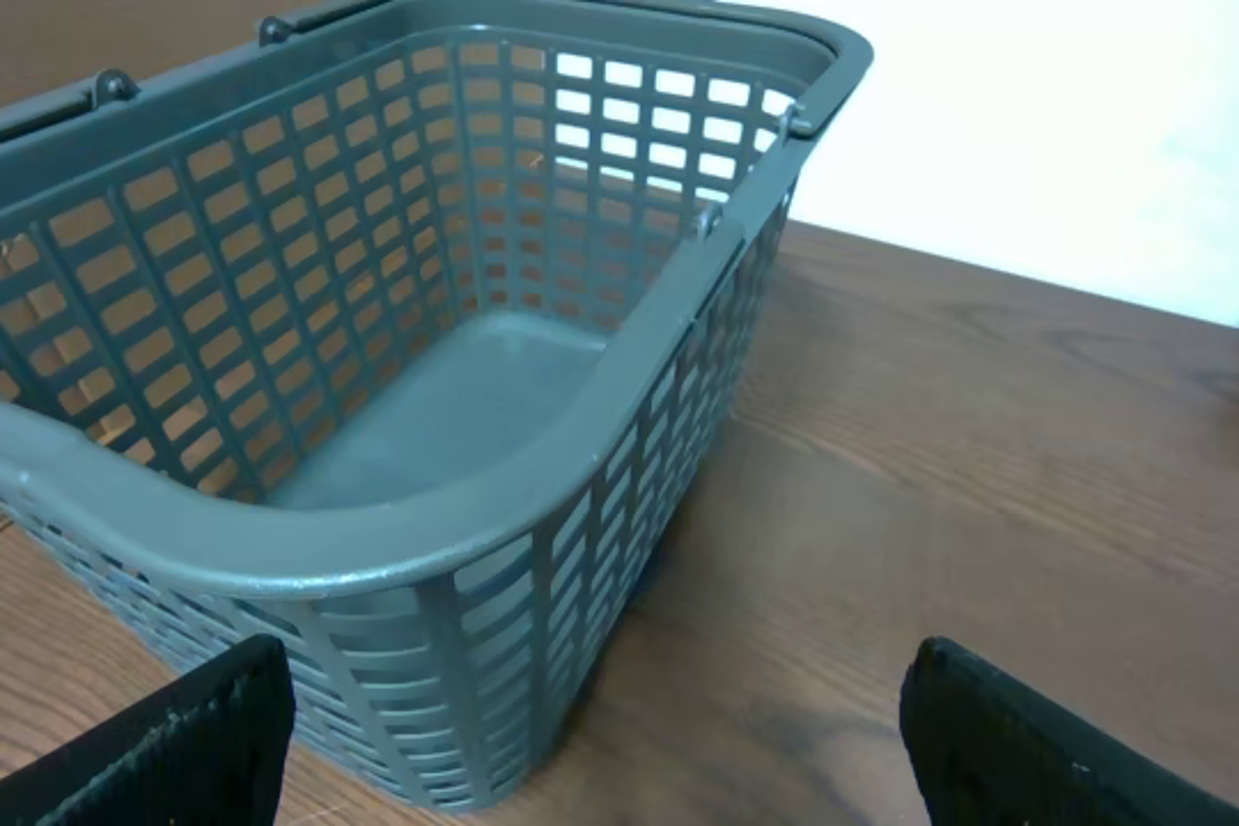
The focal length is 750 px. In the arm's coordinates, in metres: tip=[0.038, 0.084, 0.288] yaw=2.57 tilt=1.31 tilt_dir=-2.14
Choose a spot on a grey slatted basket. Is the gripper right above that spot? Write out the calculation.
Grey slatted basket: pixel (345, 267)
Spot straight below the gripper: below the image
Offset right in the image ≈ -0.163 m
Offset up in the image ≈ 0.380 m
Image right, in the arm's axes = (cos(yaw), sin(yaw)) = (cos(2.57), sin(2.57)) = (-0.841, 0.541)
Image up, in the arm's axes = (-sin(yaw), cos(yaw)) = (-0.541, -0.841)
Move = offset right × image right + offset up × image up = -0.163 × (-0.841, 0.541) + 0.380 × (-0.541, -0.841) = (-0.068, -0.408) m
Target = tip + move = (0.038, 0.084) + (-0.068, -0.408) = (-0.030, -0.324) m
Distance to move = √((-0.068)² + (-0.408)²) = 0.414 m
Lined up (within 0.02 m)? 0.414 ≥ 0.02, so no
